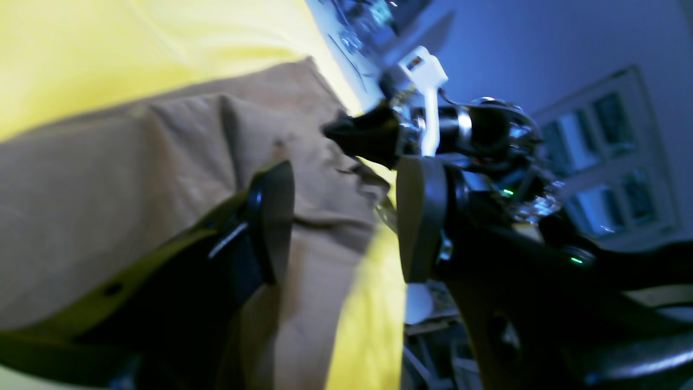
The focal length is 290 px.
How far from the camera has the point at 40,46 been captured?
11.4cm

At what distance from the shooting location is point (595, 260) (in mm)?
376

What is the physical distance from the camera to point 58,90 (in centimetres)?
11.6

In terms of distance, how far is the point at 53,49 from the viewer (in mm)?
118

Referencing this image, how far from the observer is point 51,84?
0.375 ft

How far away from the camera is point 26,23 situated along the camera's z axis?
0.362 feet

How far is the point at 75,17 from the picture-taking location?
0.428 feet

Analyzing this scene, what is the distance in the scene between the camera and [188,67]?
7.15 inches

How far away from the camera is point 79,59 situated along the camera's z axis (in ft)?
0.413
